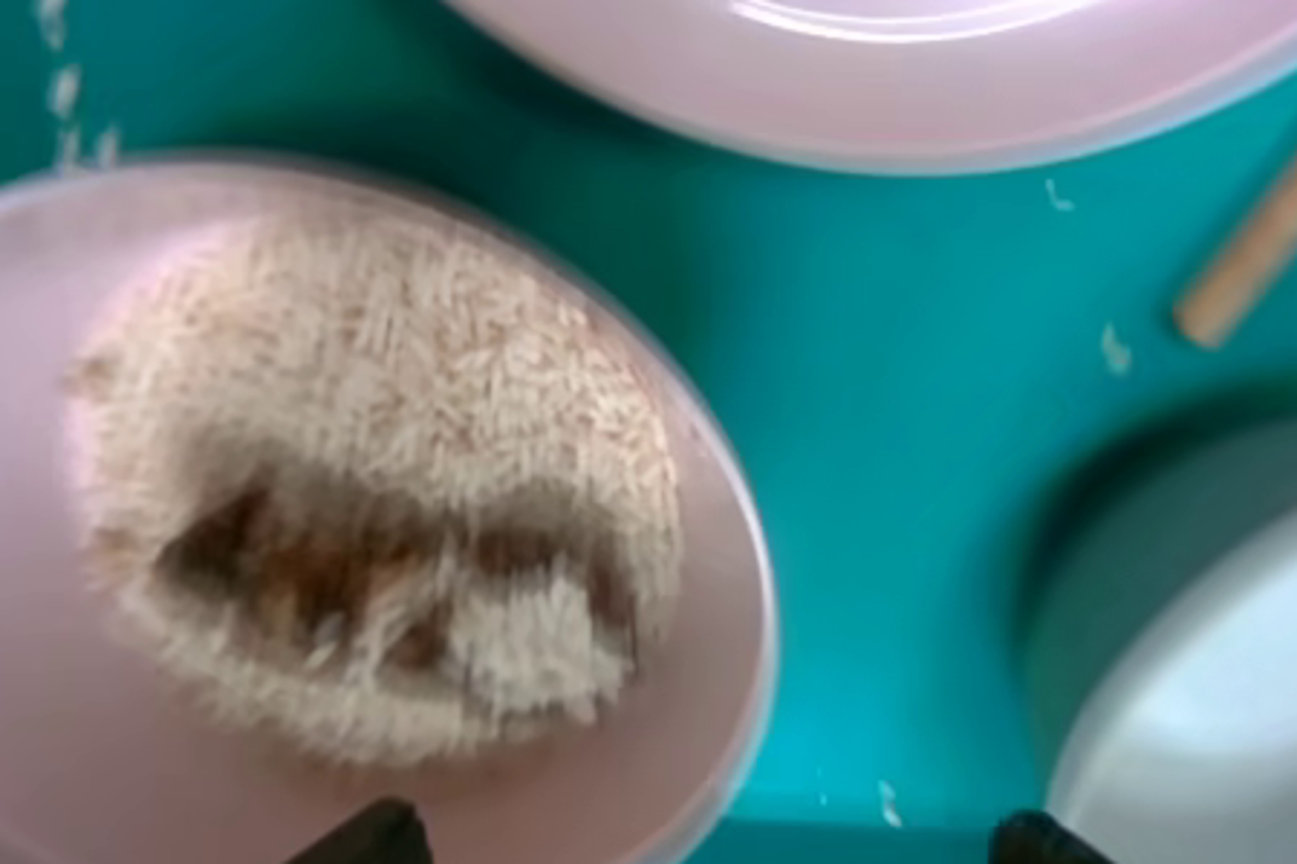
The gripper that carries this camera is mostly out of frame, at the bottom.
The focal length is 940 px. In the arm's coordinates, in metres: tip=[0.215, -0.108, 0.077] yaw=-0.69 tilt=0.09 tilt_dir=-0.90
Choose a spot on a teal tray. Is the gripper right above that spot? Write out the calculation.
Teal tray: pixel (879, 310)
Spot straight below the gripper: (678, 594)
Error right in the picture ≈ 0.033 m
Error up in the picture ≈ 0.035 m
Picture right, in the arm's axes = (cos(yaw), sin(yaw)) = (cos(-0.69), sin(-0.69)) = (0.771, -0.637)
Picture up, in the arm's axes = (-sin(yaw), cos(yaw)) = (0.637, 0.771)
Move = error right * picture right + error up * picture up = 0.033 * (0.771, -0.637) + 0.035 * (0.637, 0.771) = (0.048, 0.006) m
New position = tip + move = (0.215, -0.108) + (0.048, 0.006) = (0.263, -0.102) m
Distance to move = sqrt(0.048^2 + 0.006^2) = 0.048 m
Lined up (within 0.02 m)? 0.048 >= 0.02, so no
